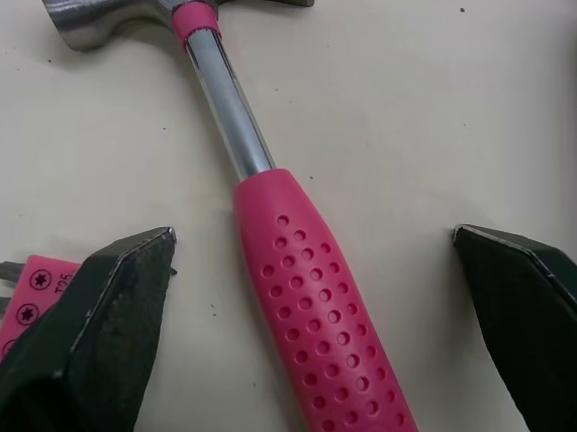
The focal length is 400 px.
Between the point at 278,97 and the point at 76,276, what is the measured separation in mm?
71

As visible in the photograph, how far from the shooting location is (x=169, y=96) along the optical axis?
10.8 centimetres

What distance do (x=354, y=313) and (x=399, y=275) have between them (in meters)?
0.02

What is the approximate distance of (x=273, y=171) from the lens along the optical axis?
0.09 meters

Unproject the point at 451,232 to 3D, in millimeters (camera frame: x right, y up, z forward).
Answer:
(42, -4, 99)

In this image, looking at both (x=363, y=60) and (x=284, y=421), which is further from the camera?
(x=363, y=60)

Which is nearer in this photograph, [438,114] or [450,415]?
[450,415]

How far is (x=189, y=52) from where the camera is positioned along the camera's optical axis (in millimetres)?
102

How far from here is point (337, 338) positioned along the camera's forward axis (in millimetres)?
77

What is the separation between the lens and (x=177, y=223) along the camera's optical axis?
99 millimetres

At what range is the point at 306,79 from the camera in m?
0.11

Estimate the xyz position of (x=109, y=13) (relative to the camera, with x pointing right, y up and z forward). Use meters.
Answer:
(-0.047, 0.054, 0.105)

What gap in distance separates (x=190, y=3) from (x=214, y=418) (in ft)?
0.33

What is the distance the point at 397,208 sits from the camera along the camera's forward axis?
0.10 metres

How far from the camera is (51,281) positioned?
8.7cm

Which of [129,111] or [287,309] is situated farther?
[129,111]

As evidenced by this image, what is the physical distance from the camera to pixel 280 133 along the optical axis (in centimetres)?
10.8

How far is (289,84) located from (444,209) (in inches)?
2.17

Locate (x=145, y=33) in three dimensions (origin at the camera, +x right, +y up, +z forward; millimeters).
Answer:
(-41, 52, 114)

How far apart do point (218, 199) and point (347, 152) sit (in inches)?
1.43

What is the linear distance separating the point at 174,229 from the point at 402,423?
6.7 cm
